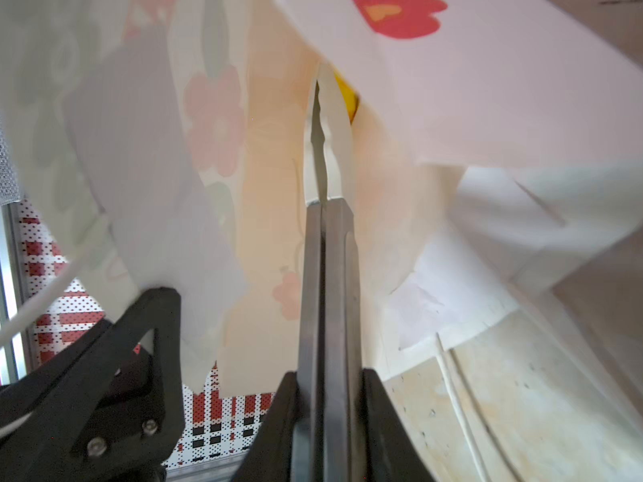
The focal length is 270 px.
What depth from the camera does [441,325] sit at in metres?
0.162

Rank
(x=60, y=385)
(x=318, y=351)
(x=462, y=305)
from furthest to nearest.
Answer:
(x=462, y=305) > (x=60, y=385) > (x=318, y=351)

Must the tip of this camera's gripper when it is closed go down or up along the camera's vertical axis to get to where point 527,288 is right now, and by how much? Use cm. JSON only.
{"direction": "up", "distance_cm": 2.9}

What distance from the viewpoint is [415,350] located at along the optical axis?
0.183m

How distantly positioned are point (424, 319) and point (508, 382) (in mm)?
56

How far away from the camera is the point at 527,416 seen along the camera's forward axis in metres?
0.115

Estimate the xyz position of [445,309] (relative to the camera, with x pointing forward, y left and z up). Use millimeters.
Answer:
(158, -73, -37)

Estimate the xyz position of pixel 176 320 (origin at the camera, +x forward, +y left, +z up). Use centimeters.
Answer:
(13.0, 6.9, -3.5)

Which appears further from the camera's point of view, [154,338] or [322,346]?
[154,338]

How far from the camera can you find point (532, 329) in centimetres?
11.4

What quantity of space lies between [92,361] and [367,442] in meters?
0.109

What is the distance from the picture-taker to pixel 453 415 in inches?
6.02

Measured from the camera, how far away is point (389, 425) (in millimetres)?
64

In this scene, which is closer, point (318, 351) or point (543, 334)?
point (318, 351)

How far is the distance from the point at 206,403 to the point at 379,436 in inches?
24.58

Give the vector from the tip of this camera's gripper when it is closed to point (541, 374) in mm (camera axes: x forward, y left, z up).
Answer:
(15, -90, -3)

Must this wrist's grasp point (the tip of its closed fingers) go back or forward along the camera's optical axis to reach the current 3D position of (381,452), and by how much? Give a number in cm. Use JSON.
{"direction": "back", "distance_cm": 3.8}

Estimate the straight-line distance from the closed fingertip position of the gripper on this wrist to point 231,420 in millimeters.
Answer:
622

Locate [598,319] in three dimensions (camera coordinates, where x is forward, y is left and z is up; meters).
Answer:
(0.093, -0.097, -0.026)

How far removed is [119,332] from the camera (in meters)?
0.111

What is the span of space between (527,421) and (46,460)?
0.187 meters

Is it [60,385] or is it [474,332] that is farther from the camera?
[474,332]

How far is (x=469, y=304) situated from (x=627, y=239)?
6.9 centimetres

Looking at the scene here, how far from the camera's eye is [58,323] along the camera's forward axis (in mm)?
446

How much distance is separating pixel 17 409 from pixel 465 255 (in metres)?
0.206

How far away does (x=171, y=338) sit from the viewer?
0.130 meters

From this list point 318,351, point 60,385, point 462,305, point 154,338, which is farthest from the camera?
point 462,305
